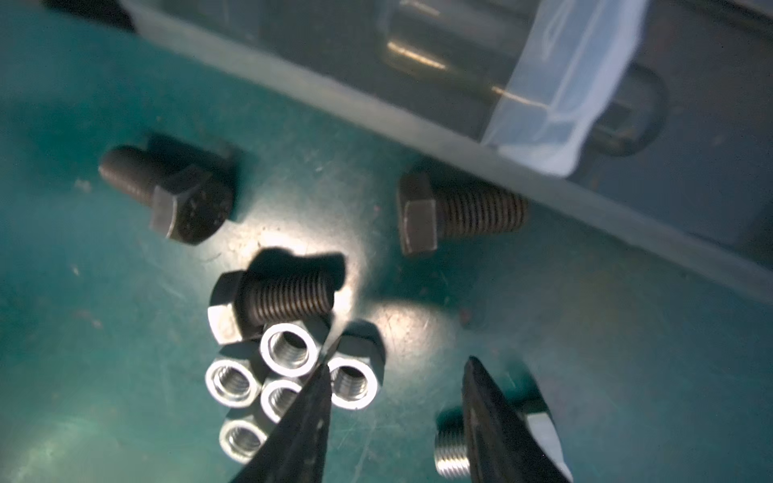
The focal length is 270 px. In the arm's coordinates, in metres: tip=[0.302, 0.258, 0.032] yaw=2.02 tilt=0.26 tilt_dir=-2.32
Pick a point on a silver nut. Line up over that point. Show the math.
Silver nut: at (355, 364)
Where the gripper would land: (401, 351)
Gap right in the picture ≈ -0.017 m
Gap up in the picture ≈ 0.001 m
Picture right, in the arm's axes = (cos(yaw), sin(yaw)) = (cos(2.02), sin(2.02)) = (-0.434, 0.901)
Picture up, in the arm's axes = (-sin(yaw), cos(yaw)) = (-0.901, -0.434)
Move = gap right × picture right + gap up × picture up = -0.017 × (-0.434, 0.901) + 0.001 × (-0.901, -0.434) = (0.006, -0.016) m
Target = tip + move = (0.302, 0.258) + (0.006, -0.016) = (0.308, 0.242) m
Distance to move = √(0.006² + (-0.016)²) = 0.017 m
Already lined up (within 0.02 m)? 0.017 < 0.02, so yes
